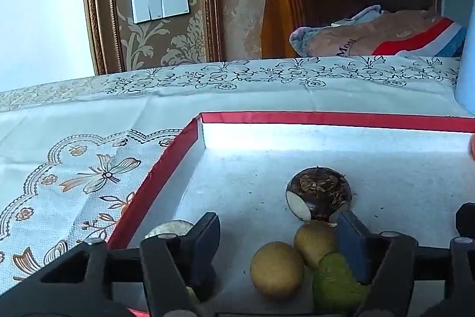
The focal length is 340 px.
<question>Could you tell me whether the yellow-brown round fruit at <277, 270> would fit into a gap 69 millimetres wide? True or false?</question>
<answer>True</answer>
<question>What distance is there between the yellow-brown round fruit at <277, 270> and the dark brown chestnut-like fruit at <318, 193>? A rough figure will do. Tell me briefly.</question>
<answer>Best guess: 64 millimetres.</answer>
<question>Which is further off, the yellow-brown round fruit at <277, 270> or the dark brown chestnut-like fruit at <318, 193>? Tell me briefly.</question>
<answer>The dark brown chestnut-like fruit.</answer>
